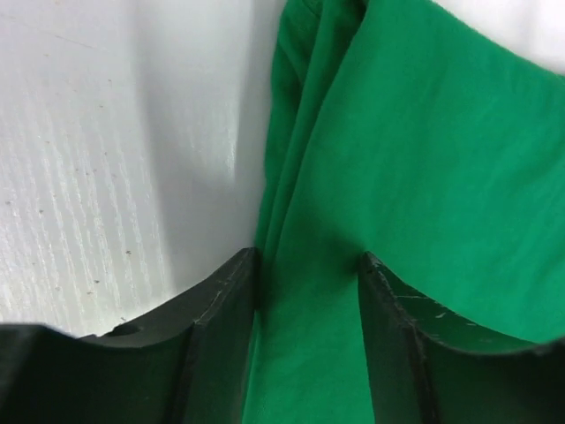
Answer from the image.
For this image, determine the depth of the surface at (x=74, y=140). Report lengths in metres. 0.115 metres
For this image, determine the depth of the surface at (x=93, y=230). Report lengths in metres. 0.125 metres
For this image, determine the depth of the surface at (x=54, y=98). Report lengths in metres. 0.110 metres
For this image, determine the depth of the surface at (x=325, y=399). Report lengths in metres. 0.160 metres
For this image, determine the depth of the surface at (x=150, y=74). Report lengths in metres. 0.117 metres
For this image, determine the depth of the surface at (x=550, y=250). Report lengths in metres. 0.203 metres
